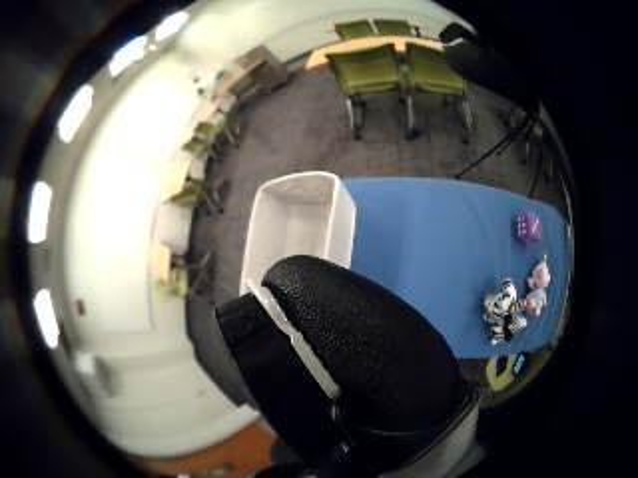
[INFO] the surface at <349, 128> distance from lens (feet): 4
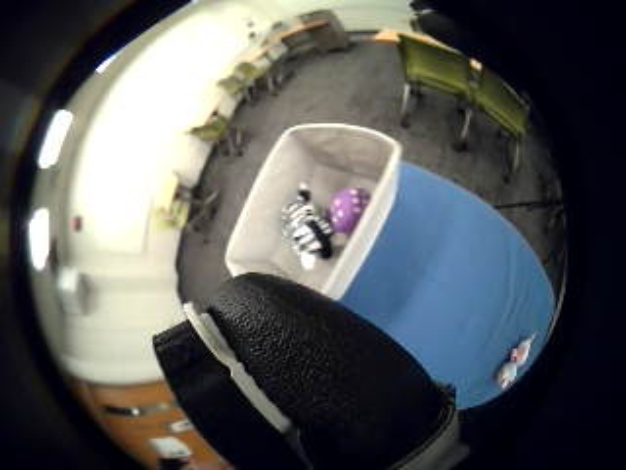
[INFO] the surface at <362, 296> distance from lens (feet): 1
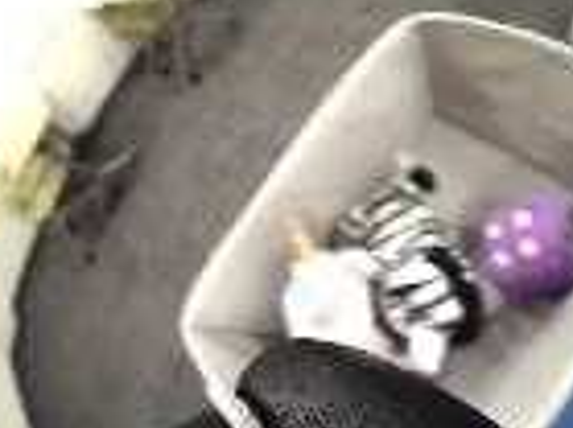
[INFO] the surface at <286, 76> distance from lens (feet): 6
